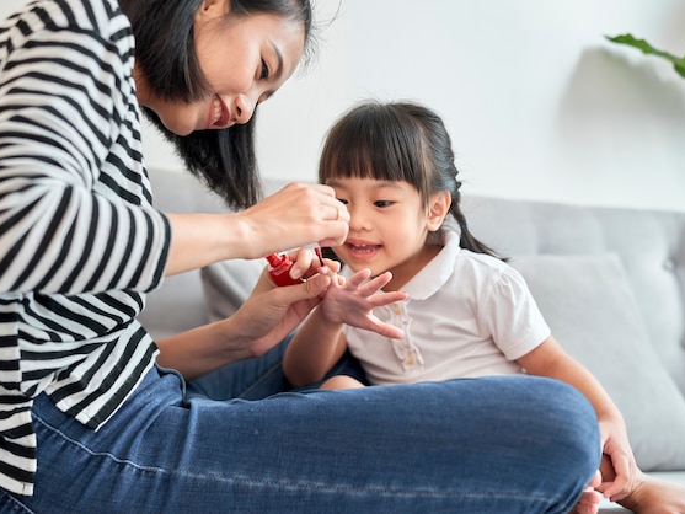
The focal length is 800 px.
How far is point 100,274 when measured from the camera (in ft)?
2.51

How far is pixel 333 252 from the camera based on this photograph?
1.52 m

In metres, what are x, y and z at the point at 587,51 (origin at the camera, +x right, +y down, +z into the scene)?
(0.67, -0.56, 2.21)

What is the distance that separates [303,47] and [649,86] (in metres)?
1.50

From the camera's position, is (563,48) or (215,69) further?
(563,48)

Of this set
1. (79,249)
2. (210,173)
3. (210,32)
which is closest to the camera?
(79,249)

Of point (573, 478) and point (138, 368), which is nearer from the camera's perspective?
point (573, 478)

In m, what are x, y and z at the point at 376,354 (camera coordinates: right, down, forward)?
(0.06, 0.17, 1.42)

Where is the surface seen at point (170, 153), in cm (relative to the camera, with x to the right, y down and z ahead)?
(-38, -23, 178)

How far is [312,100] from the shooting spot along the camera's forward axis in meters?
1.90

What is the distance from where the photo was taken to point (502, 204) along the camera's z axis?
1.84m

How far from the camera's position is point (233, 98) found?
1.07m

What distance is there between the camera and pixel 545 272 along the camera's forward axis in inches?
66.0

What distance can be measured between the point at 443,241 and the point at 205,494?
28.2 inches

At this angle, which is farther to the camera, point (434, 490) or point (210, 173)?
point (210, 173)

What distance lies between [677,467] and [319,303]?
83cm

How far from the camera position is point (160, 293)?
5.08ft

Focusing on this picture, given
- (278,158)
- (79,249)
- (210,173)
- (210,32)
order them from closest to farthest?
(79,249)
(210,32)
(210,173)
(278,158)

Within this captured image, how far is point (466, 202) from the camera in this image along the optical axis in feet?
5.84

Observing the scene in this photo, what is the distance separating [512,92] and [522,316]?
99cm

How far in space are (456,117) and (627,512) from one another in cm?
116

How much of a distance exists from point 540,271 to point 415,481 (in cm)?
91

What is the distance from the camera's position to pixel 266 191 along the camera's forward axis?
1.68 metres
